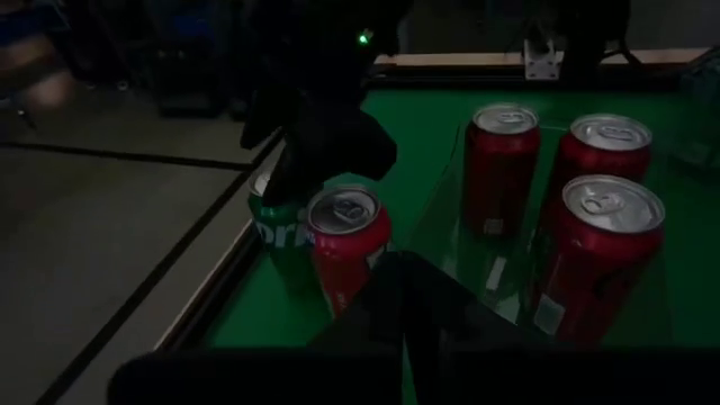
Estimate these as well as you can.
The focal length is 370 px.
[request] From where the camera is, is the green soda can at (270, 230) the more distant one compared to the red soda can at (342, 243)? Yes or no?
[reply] yes
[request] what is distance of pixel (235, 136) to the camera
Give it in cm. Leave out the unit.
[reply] 251.9
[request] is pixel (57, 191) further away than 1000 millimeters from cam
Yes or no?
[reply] yes
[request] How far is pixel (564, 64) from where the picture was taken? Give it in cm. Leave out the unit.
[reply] 59.2
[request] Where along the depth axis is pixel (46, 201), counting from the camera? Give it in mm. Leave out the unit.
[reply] 2209
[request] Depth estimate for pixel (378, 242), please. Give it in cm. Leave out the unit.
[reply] 25.8
